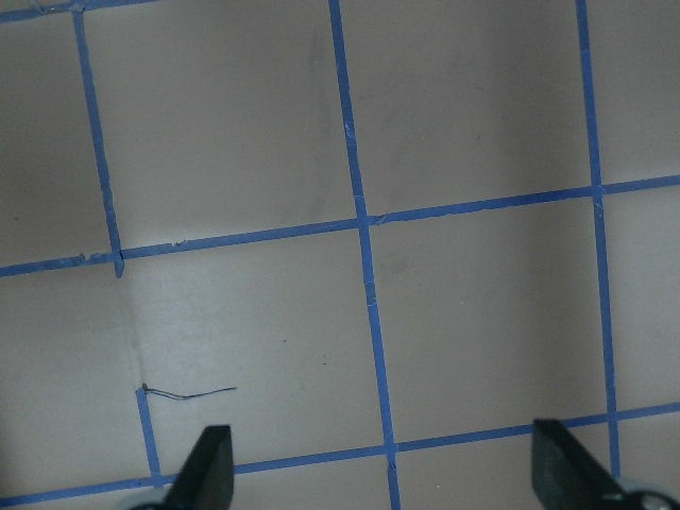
Find the depth of the spot at pixel (617, 319). Measure in centimetres. Digits only. -> 51.0
Along the viewing direction, how far away is the spot at pixel (7, 214) in centimetres? Digits only. -> 48.3
Depth estimate for the spot at pixel (432, 131), please. Measure in centimetres. Digits only. -> 48.6
What is the Euclidean distance between the spot at pixel (617, 319) and the spot at pixel (7, 214) in centimetres? Digits only. -> 62.3
Check: the spot at pixel (182, 170) nearer than 110 cm to camera? (Y/N) -> Y.
The spot at pixel (182, 170) from the spot at pixel (643, 337), distance in centimetres? Digits only. -> 50.0
